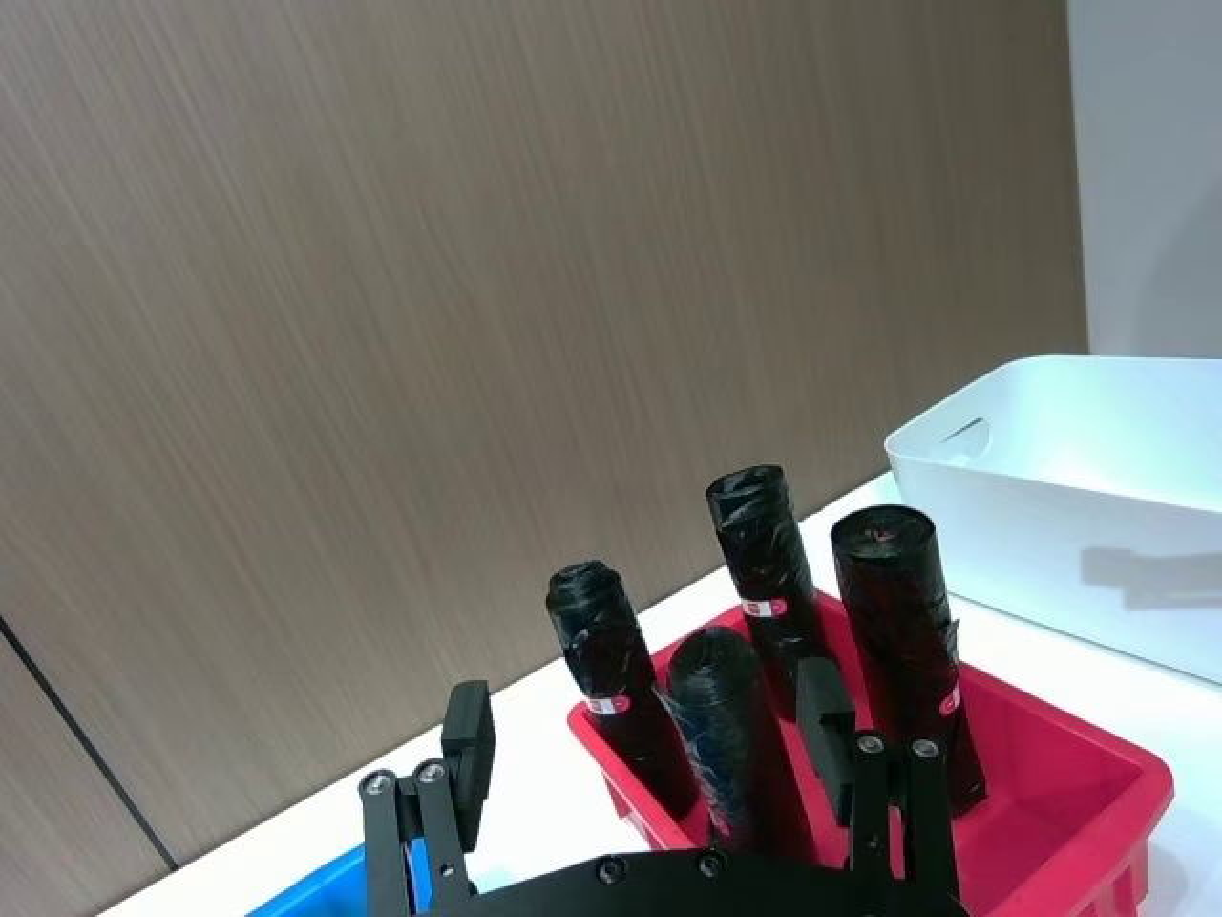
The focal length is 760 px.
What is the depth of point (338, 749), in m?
0.56
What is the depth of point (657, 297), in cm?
60.4
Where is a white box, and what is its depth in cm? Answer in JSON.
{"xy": [1104, 524], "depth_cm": 40.8}
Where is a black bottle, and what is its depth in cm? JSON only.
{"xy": [596, 625], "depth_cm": 38.7}
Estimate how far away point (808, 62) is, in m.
0.62
